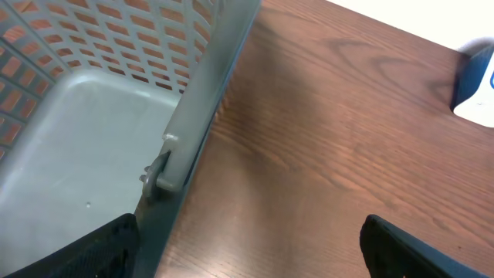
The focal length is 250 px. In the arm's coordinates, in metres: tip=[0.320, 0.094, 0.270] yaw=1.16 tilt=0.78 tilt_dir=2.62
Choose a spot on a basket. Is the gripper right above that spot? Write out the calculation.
Basket: pixel (117, 65)
Spot straight below the gripper: (225, 223)
Gap right in the image ≈ -0.156 m
Gap up in the image ≈ 0.203 m
Image right, in the arm's axes = (cos(yaw), sin(yaw)) = (cos(1.16), sin(1.16)) = (0.399, 0.917)
Image up, in the arm's axes = (-sin(yaw), cos(yaw)) = (-0.917, 0.399)
Move = gap right * image right + gap up * image up = -0.156 * (0.399, 0.917) + 0.203 * (-0.917, 0.399) = (-0.248, -0.062) m
Goal = tip + move = (0.320, 0.094) + (-0.248, -0.062) = (0.072, 0.032) m
Distance to move = sqrt((-0.248)^2 + (-0.062)^2) = 0.256 m
Lined up (within 0.02 m)? 0.256 >= 0.02, so no
